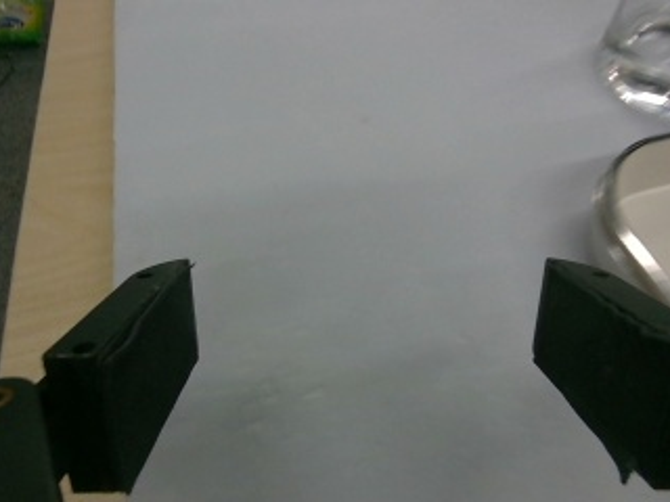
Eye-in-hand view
Which is the more distant of the pale sheet @ <348, 189> and the spot at <576, 448>? Answer: the pale sheet @ <348, 189>
Looking at this photo, is the spot at <631, 423> farther from the camera than the spot at <317, 461>? Yes or no? Answer: no
Please tell me the depth of the spot at <654, 168> as seen from the camera. Report lengths in cm. Answer: 14.5 cm
How far do you reckon the pale sheet @ <348, 189> is from the spot at <317, 461> in cm? Answer: 8.7 cm
Find the depth of the spot at <143, 400>. Report lengths in cm. Answer: 7.2 cm
Work out how far the spot at <252, 254> is from the camera's viewpoint. Report lengths in cm. Answer: 14.4 cm
